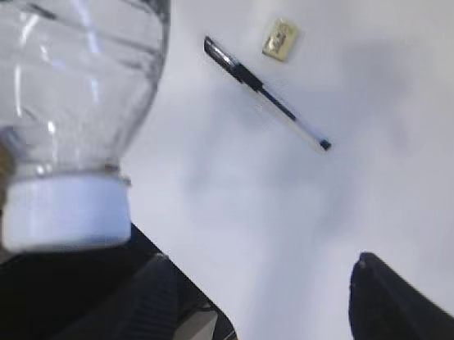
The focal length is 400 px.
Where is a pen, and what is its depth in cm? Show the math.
Location: (217, 53)
Opposite edges: (204, 41), (328, 149)
Apparent size = √((328 − 204)² + (149 − 41)²) = 164 px
Actual size ≈ 14.9 cm
Distance from the camera = focal length × actual size / apparent size = 400 × 14.9 / 164 = 36.3 cm
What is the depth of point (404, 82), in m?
0.36
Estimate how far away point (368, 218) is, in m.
0.36
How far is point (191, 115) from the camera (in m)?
0.37
